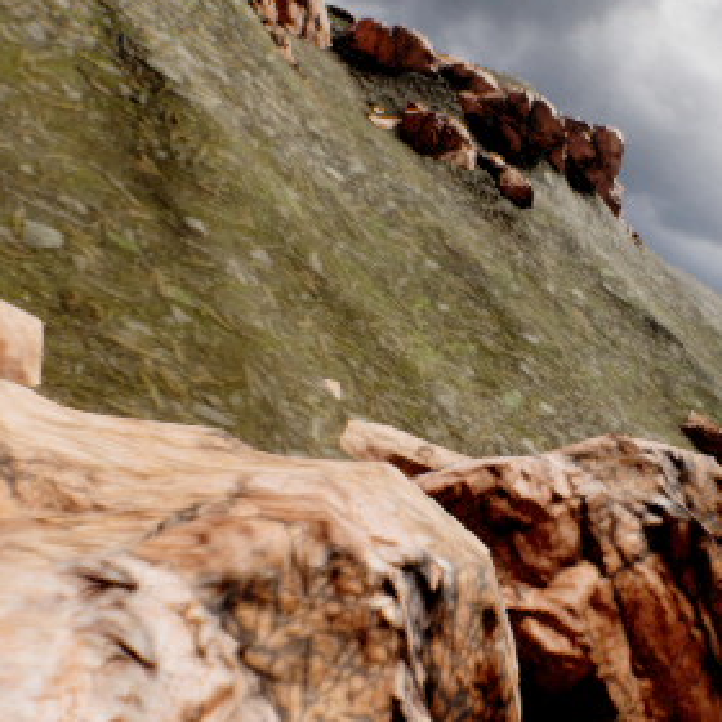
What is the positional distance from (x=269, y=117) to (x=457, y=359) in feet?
60.5

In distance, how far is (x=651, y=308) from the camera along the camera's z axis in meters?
67.1

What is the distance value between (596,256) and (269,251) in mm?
40224

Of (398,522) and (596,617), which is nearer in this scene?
(398,522)

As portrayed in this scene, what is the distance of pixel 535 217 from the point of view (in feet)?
212

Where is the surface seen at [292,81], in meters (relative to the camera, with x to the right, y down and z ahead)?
(-3.92, -18.42, 56.18)

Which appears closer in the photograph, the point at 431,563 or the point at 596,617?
the point at 431,563

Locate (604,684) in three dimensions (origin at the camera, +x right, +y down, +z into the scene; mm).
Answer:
(6769, 8899, 21844)

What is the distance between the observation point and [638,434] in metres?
44.3

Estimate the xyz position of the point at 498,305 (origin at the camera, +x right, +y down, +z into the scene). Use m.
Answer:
(8.43, -3.31, 48.19)

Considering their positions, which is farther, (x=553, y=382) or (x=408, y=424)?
(x=553, y=382)

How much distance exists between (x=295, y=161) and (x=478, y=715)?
34.8 metres

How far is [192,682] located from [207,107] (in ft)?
109

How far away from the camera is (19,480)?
1664 centimetres

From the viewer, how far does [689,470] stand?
28683 millimetres

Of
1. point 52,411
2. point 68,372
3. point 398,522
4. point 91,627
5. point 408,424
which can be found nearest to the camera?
point 91,627

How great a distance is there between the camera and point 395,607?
14460 mm

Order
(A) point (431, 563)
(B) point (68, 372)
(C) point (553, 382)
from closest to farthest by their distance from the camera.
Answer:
(A) point (431, 563)
(B) point (68, 372)
(C) point (553, 382)

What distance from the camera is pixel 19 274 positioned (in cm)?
2625

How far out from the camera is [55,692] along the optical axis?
10.4m

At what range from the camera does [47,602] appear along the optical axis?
12.6m

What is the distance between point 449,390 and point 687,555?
13837 mm

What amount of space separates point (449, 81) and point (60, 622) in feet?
231
